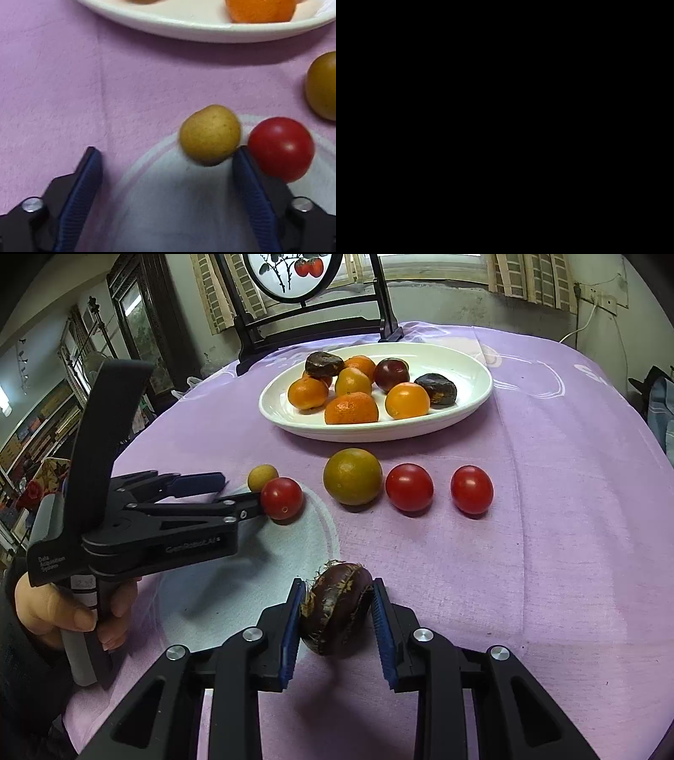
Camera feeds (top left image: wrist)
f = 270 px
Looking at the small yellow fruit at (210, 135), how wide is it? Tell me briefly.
Roughly 2.8 centimeters.

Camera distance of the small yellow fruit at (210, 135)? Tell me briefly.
10.9 centimeters.

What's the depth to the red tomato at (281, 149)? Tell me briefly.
Estimated at 10.1 centimeters.

